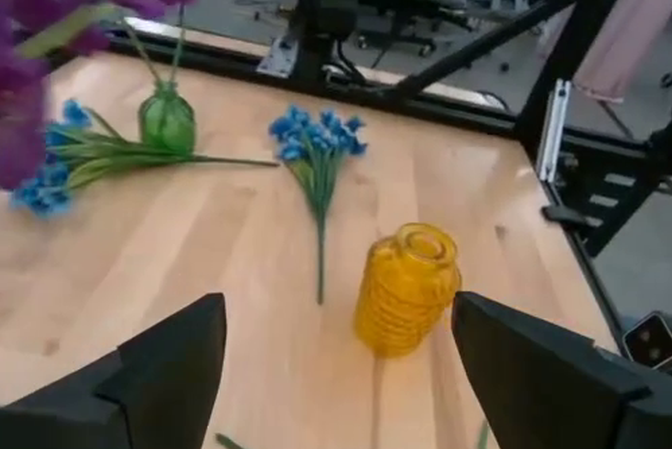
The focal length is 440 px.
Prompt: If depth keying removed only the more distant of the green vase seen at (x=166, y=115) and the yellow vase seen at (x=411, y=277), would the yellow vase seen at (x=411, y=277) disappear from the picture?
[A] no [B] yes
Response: [A]

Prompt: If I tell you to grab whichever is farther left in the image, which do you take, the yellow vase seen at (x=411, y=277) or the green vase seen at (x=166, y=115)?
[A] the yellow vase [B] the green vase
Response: [B]

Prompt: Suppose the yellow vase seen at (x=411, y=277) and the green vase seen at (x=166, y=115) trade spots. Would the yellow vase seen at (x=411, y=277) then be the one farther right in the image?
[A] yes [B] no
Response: [B]

